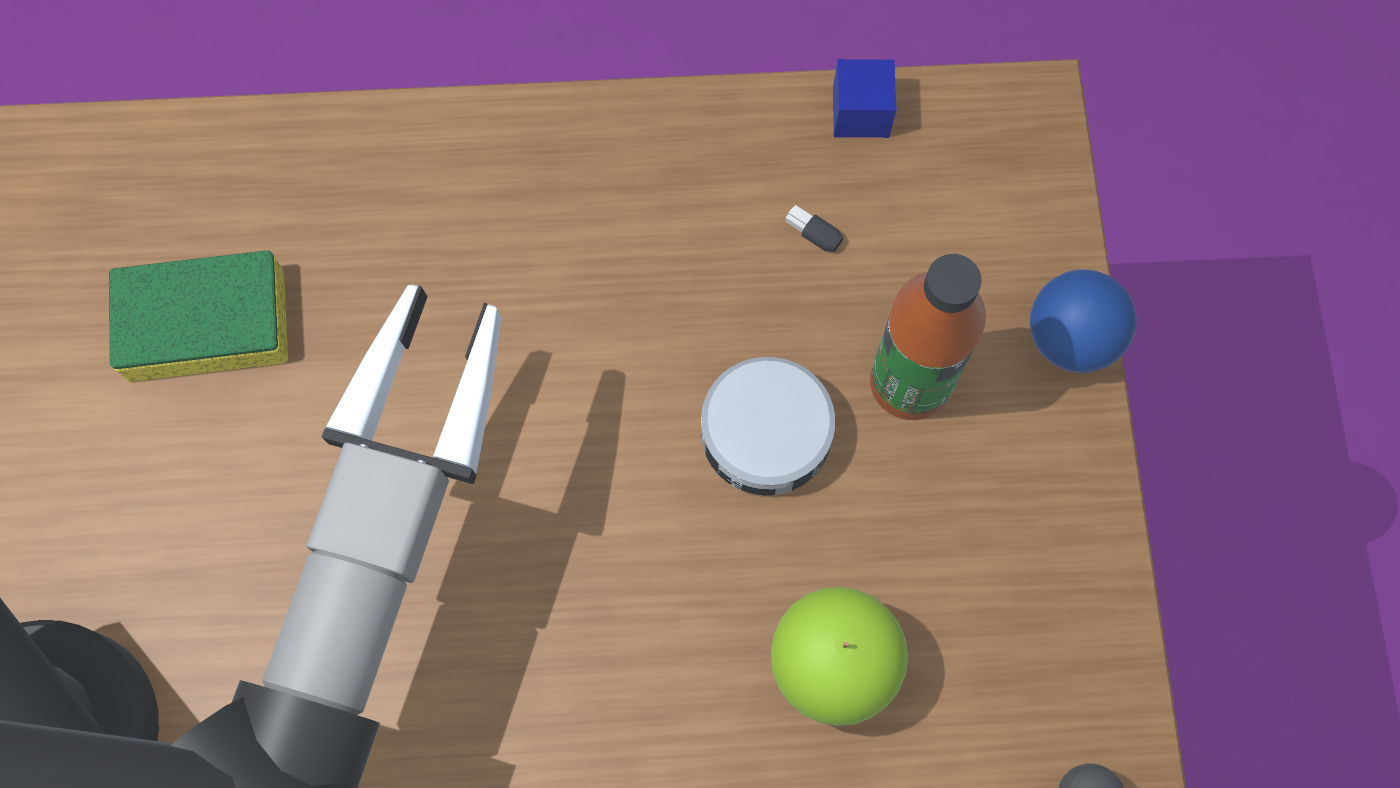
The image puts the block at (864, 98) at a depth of 1013 millimetres.
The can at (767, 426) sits 944 millimetres from the camera.
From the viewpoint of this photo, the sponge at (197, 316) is 970 millimetres away.
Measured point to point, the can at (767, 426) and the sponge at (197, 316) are 375 millimetres apart.
